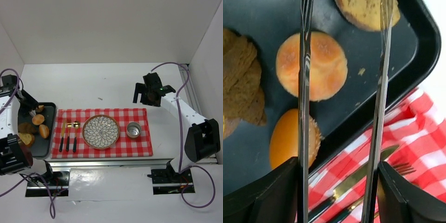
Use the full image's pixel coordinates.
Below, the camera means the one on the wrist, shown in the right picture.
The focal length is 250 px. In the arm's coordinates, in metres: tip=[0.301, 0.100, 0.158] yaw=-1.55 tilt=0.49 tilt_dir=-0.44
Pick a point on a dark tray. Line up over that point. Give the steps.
Dark tray: at (415, 39)
Spot straight below the gripper: (314, 102)
Error right in the picture ≈ 0.114 m
Error up in the picture ≈ 0.056 m
Picture right, in the arm's axes = (cos(yaw), sin(yaw)) = (cos(-1.55), sin(-1.55)) = (0.021, -1.000)
Picture up, in the arm's axes = (-sin(yaw), cos(yaw)) = (1.000, 0.021)
Move = error right × picture right + error up × picture up = 0.114 × (0.021, -1.000) + 0.056 × (1.000, 0.021) = (0.058, -0.113) m
Goal = tip + move = (0.301, 0.100) + (0.058, -0.113) = (0.359, -0.013) m
Length of the move = √(0.058² + (-0.113)²) = 0.127 m
Lined up before moving (within 0.02 m)? 0.127 ≥ 0.02, so no
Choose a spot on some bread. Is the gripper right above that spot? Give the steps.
Bread: at (360, 0)
Spot straight below the gripper: (314, 102)
Error right in the picture ≈ 0.039 m
Error up in the picture ≈ 0.090 m
Picture right, in the arm's axes = (cos(yaw), sin(yaw)) = (cos(-1.55), sin(-1.55)) = (0.021, -1.000)
Picture up, in the arm's axes = (-sin(yaw), cos(yaw)) = (1.000, 0.021)
Move = error right × picture right + error up × picture up = 0.039 × (0.021, -1.000) + 0.090 × (1.000, 0.021) = (0.091, -0.037) m
Goal = tip + move = (0.301, 0.100) + (0.091, -0.037) = (0.392, 0.063) m
Length of the move = √(0.091² + (-0.037)²) = 0.098 m
Lined up (within 0.02 m)? 0.098 ≥ 0.02, so no
